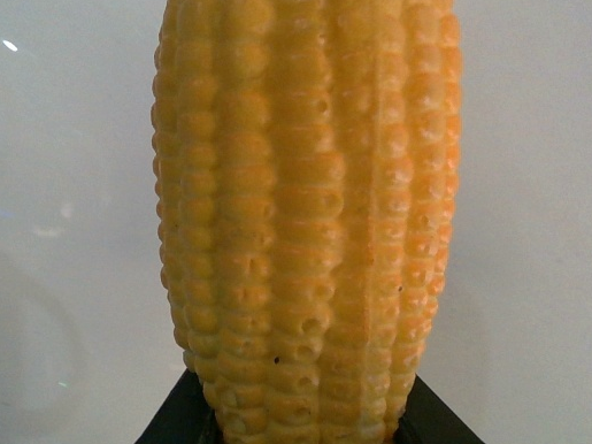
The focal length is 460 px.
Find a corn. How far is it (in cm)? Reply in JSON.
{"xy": [307, 185], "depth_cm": 6.0}
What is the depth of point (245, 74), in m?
0.06
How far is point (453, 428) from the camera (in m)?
0.07
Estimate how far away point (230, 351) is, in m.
0.07
